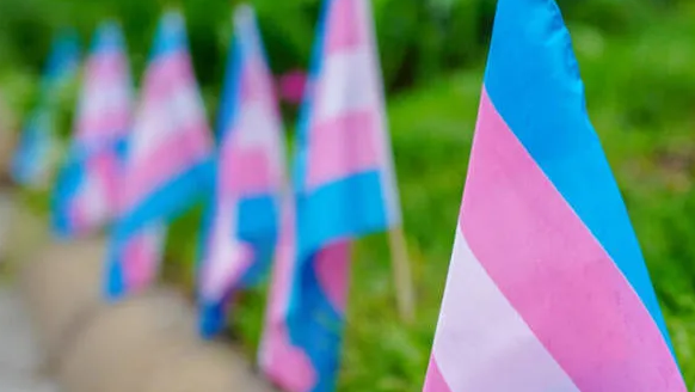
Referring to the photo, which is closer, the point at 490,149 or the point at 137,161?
the point at 490,149

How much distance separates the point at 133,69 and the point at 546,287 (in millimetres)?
6553

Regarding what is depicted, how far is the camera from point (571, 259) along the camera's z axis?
208 centimetres

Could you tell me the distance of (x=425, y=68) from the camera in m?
7.79

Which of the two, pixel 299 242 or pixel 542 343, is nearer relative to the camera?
pixel 542 343

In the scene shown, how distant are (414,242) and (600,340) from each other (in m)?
2.59

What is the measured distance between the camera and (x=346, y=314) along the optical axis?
399 centimetres

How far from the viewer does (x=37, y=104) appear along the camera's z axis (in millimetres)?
9947

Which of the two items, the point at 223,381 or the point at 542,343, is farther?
the point at 223,381

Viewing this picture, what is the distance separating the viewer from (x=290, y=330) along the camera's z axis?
141 inches

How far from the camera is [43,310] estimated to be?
5821mm

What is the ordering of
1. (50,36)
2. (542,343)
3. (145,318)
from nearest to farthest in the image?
(542,343), (145,318), (50,36)

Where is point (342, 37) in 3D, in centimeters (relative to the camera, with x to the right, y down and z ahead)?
(-1, -41, 364)

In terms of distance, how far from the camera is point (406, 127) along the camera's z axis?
6.21 metres

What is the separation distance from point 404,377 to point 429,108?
3.29 metres

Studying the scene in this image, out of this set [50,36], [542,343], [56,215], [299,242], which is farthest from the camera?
[50,36]

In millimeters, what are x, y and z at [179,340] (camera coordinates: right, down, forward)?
(-511, 438, 4305)

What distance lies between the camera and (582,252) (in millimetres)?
2083

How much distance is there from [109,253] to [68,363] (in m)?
0.74

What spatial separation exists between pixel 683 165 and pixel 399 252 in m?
1.86

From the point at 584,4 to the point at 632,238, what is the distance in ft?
19.9

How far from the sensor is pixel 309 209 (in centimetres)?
352

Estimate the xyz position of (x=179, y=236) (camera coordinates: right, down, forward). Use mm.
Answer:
(-687, 164, 5785)
